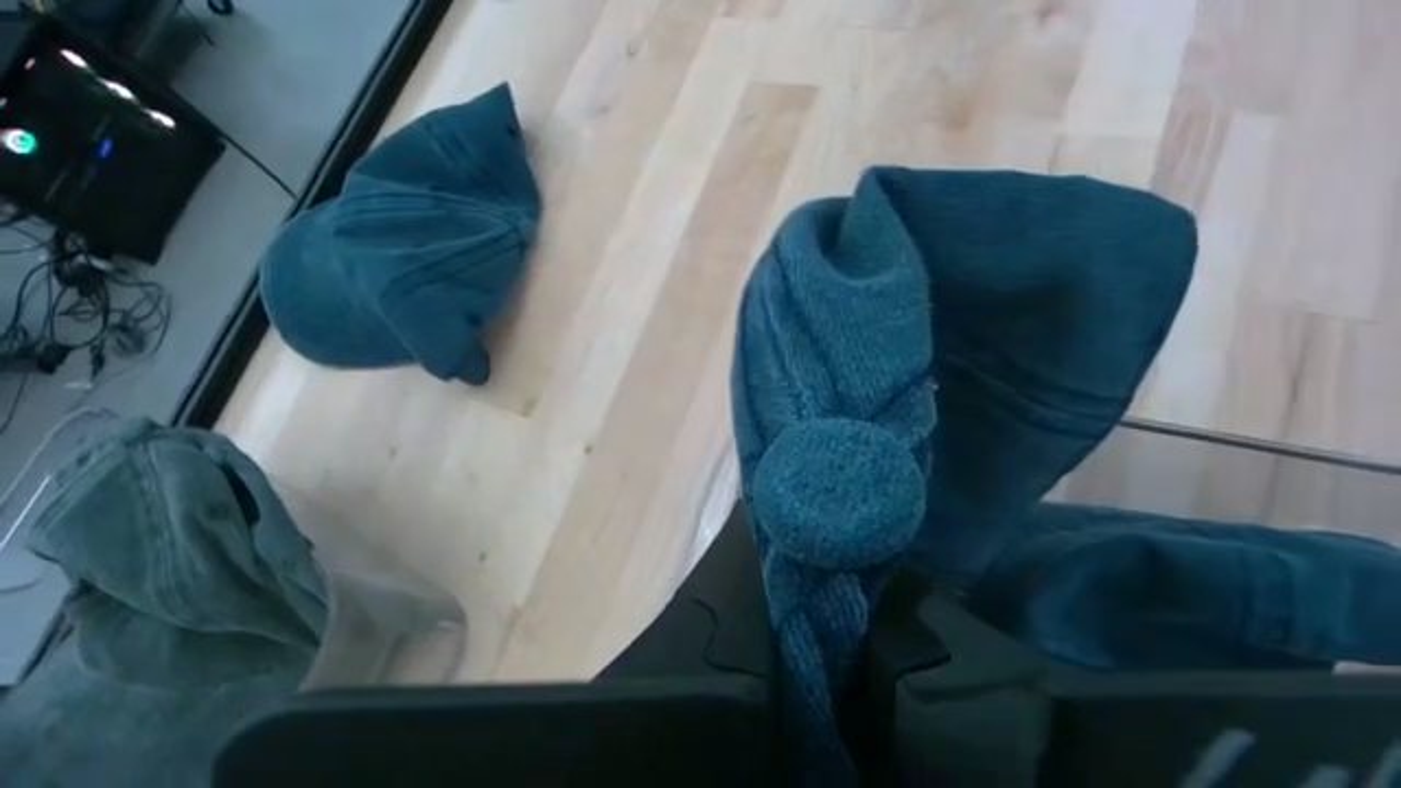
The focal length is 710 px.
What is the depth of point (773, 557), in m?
0.08
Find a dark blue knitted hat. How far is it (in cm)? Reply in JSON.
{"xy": [390, 265], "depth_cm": 40.9}
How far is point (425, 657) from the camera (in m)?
0.38
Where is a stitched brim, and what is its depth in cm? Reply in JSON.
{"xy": [329, 320], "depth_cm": 45.7}
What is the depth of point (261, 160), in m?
2.13
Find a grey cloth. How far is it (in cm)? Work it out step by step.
Pixel: (182, 655)
Edge pixels: (67, 602), (315, 646)
Span in pixels = √((315 − 67)² + (646 − 602)²) = 252 px
True span ≈ 10.8 cm
Depth = focal length × true span ÷ span in pixels = 710 × 10.8 ÷ 252 = 30.4 cm
